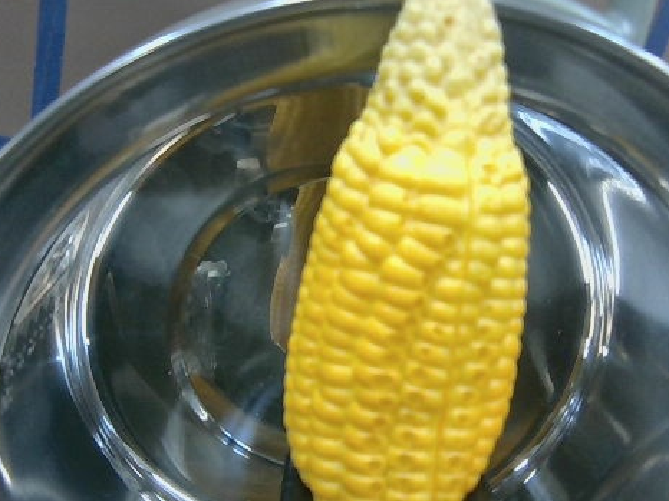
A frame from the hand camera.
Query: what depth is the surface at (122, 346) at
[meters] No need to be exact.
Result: It's 0.24m away.
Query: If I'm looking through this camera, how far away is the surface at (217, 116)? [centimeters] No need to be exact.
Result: The depth is 15cm.
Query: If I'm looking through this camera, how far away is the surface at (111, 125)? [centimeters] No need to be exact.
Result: Roughly 14cm from the viewpoint.
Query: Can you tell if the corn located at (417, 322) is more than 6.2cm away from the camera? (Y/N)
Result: Y
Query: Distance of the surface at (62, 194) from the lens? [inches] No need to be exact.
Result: About 6in.
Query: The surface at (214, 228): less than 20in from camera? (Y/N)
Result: Y
